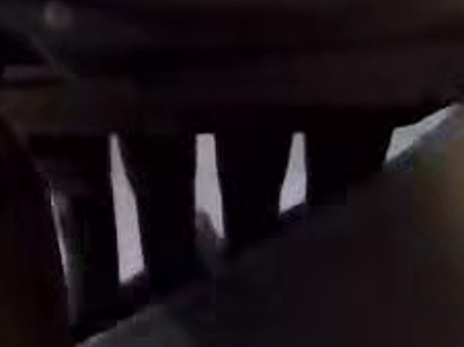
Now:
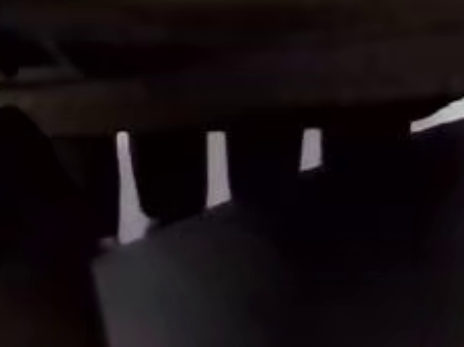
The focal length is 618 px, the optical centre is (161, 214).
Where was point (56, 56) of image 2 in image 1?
on the gripper
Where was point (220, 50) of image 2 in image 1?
on the gripper
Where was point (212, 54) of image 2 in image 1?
on the gripper
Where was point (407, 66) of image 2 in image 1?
on the gripper
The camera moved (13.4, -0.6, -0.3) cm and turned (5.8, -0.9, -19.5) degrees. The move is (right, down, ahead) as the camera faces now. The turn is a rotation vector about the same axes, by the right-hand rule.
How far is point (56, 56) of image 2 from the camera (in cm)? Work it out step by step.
Same point in image 1: it moves with the camera, so can't triangulate
Depth by eye ≈ 6.6 cm
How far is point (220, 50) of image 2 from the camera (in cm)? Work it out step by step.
Same point in image 1: it moves with the camera, so can't triangulate
Depth by eye ≈ 6.5 cm
